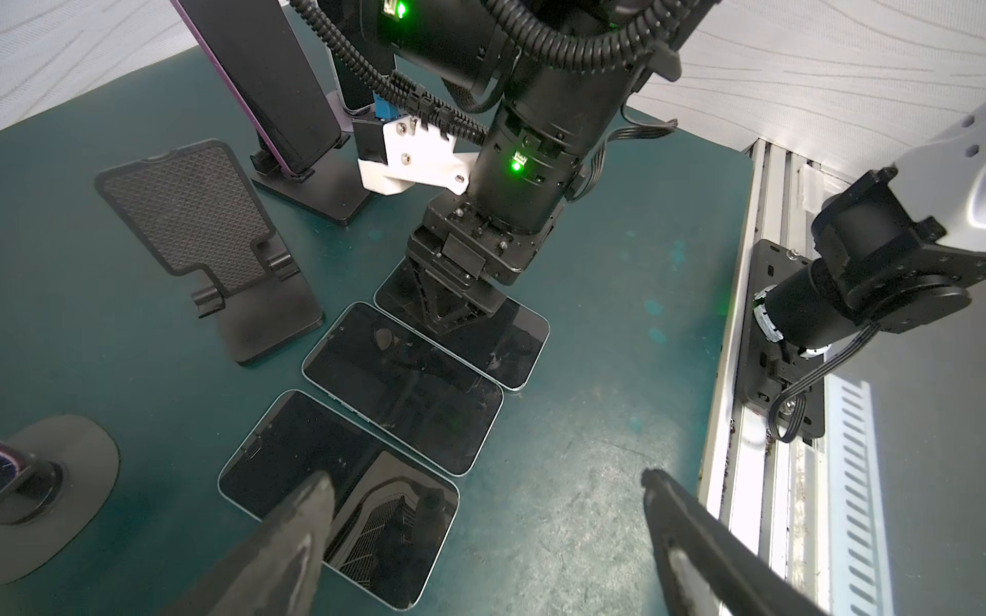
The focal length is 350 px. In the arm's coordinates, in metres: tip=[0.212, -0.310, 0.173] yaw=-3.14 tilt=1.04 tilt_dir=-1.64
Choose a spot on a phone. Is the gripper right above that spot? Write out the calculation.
Phone: pixel (395, 501)
Going straight down, the gripper lands at: (455, 516)
Offset right in the picture ≈ -0.040 m
Offset up in the picture ≈ 0.008 m
Picture right, in the arm's axes = (cos(yaw), sin(yaw)) = (cos(-3.14), sin(-3.14)) = (-1.000, -0.002)
Picture up, in the arm's axes = (-sin(yaw), cos(yaw)) = (0.002, -1.000)
Move = offset right × picture right + offset up × picture up = -0.040 × (-1.000, -0.002) + 0.008 × (0.002, -1.000) = (0.040, -0.008) m
Goal = tip + move = (0.212, -0.310) + (0.040, -0.008) = (0.252, -0.318) m
Length of the move = √(0.040² + (-0.008)²) = 0.041 m
Lined up (within 0.02 m)? 0.041 ≥ 0.02, so no
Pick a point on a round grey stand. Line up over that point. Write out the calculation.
Round grey stand: pixel (87, 452)
Going straight down, the gripper lands at: (455, 516)
Offset right in the picture ≈ -0.241 m
Offset up in the picture ≈ 0.034 m
Picture right, in the arm's axes = (cos(yaw), sin(yaw)) = (cos(-3.14), sin(-3.14)) = (-1.000, -0.002)
Picture up, in the arm's axes = (-sin(yaw), cos(yaw)) = (0.002, -1.000)
Move = offset right × picture right + offset up × picture up = -0.241 × (-1.000, -0.002) + 0.034 × (0.002, -1.000) = (0.241, -0.034) m
Goal = tip + move = (0.212, -0.310) + (0.241, -0.034) = (0.453, -0.344) m
Length of the move = √(0.241² + (-0.034)²) = 0.243 m
Lined up to begin with (within 0.02 m)? 0.243 ≥ 0.02, so no
